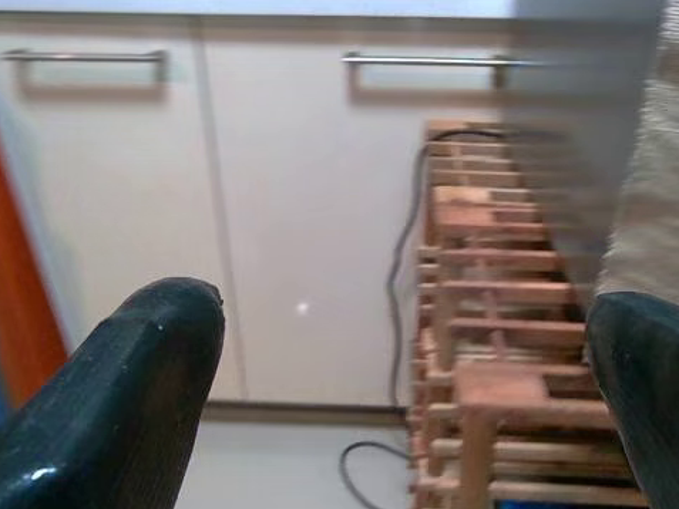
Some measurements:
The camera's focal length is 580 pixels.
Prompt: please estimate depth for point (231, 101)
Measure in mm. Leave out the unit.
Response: 769

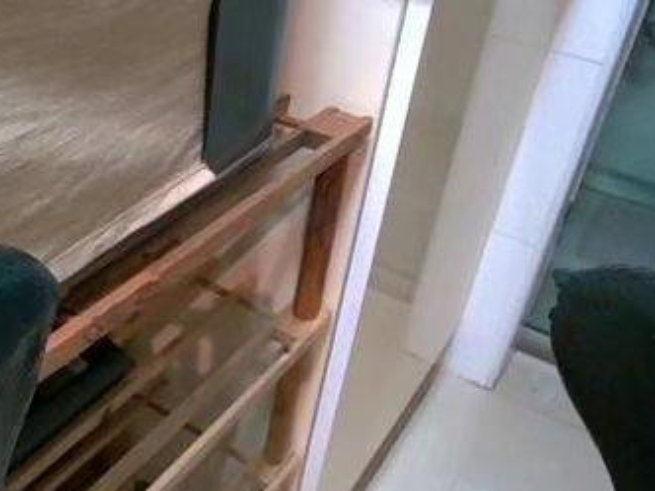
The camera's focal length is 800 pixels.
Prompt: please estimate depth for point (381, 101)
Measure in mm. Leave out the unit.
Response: 596

